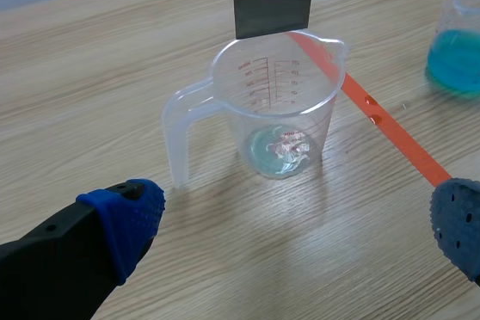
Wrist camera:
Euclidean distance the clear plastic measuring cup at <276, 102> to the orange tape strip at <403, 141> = 120 millimeters
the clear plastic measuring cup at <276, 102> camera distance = 308 millimeters
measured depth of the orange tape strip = 305 millimeters
